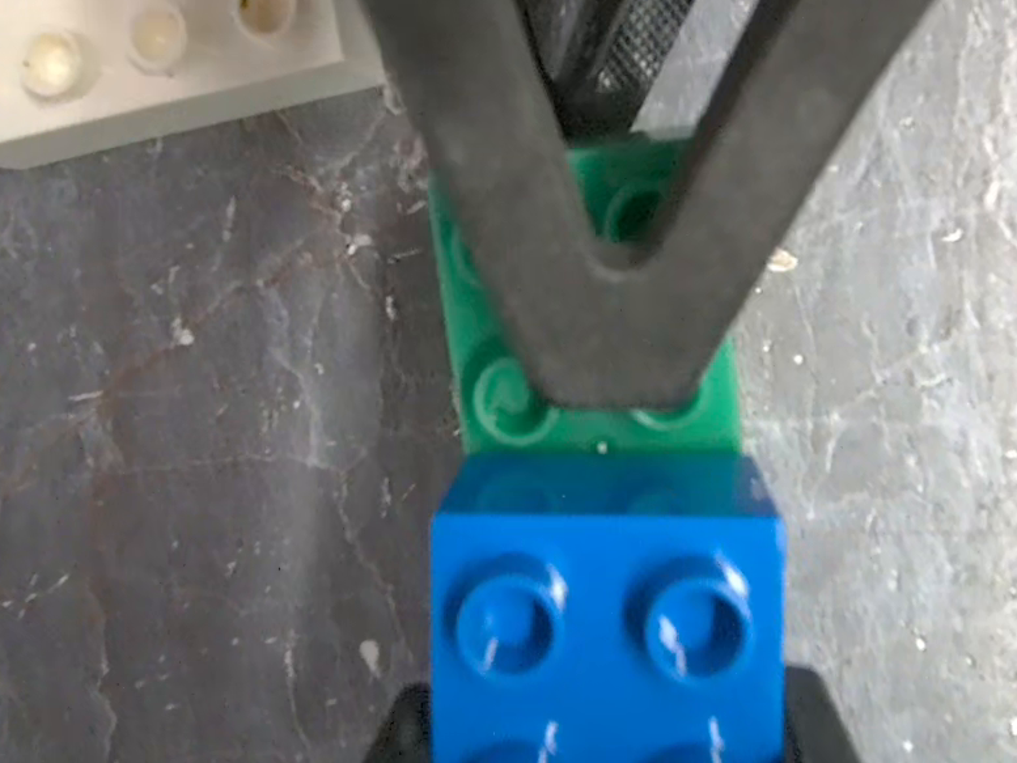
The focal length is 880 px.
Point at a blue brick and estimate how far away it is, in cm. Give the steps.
Position in the image: (606, 564)
Edges: (435, 755), (782, 755)
Size in the image = 782 - 435 = 347 px
Actual size ≈ 3.0 cm
Depth = focal length * actual size / size in the image = 880 * 3.0 / 347 = 7.6 cm
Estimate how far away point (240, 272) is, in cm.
14.3
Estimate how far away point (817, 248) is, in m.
0.137
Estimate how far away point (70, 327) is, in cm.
14.5
